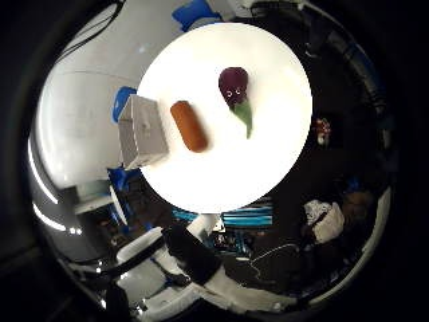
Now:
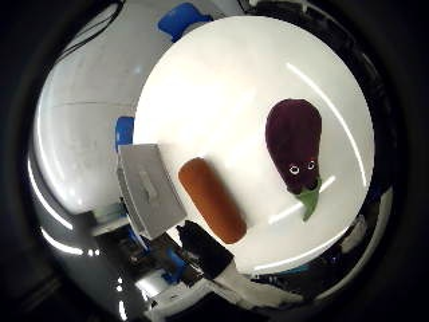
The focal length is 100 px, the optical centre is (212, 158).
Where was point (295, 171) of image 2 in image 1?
[229, 94]
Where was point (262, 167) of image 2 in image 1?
[220, 104]
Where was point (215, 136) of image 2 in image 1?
[197, 90]
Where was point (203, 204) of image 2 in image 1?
[182, 120]
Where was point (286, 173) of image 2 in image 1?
[226, 98]
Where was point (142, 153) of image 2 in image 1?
[146, 102]
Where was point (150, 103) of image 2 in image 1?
[156, 74]
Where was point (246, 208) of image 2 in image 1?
[209, 133]
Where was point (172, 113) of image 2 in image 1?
[173, 79]
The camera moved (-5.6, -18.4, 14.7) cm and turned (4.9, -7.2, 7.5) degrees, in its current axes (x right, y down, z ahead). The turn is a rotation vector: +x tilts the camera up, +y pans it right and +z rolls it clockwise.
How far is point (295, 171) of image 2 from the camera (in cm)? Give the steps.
Same point in image 1: (229, 94)
Lens distortion: too large to triangulate
Depth by eye ≈ 11.5 cm
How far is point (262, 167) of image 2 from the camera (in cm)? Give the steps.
Same point in image 1: (220, 104)
Lens distortion: too large to triangulate
Depth by eye ≈ 19.3 cm
